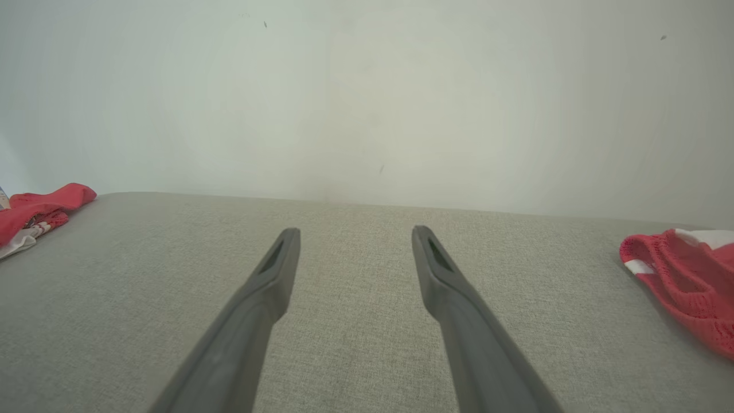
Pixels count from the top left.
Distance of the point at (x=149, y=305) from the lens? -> It's roughly 233 mm from the lens.
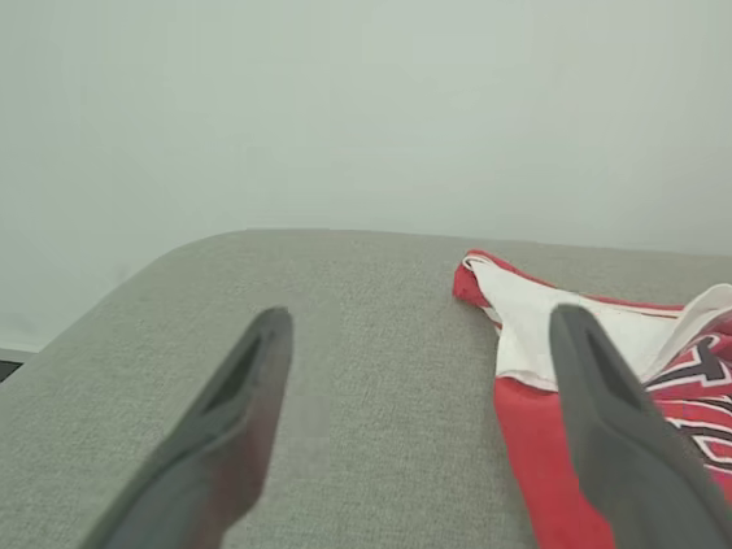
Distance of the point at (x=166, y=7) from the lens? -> It's roughly 655 mm from the lens.
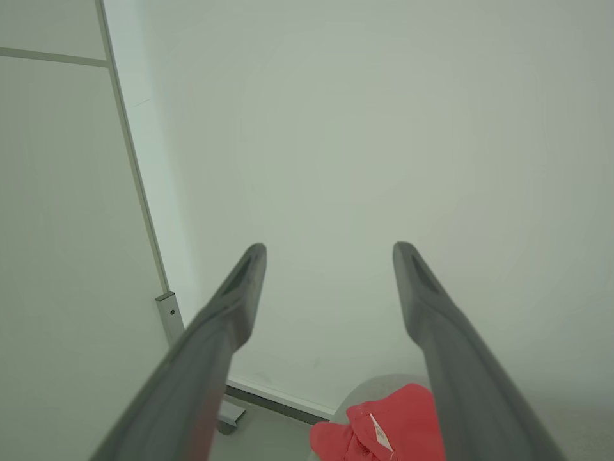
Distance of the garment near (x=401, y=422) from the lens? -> It's roughly 348 mm from the lens.
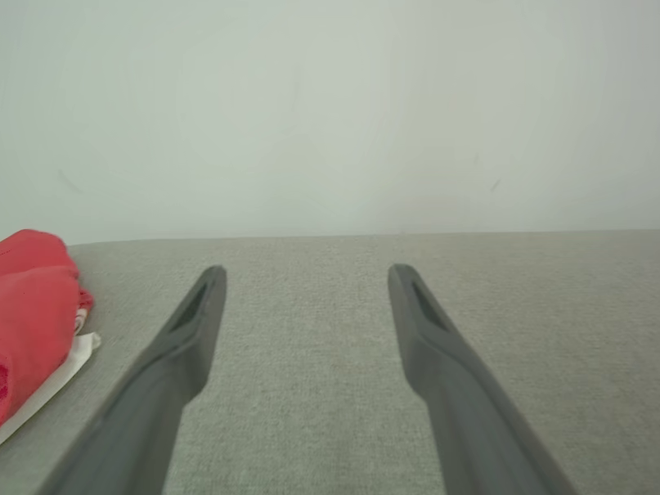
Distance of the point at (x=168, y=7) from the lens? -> It's roughly 444 mm from the lens.
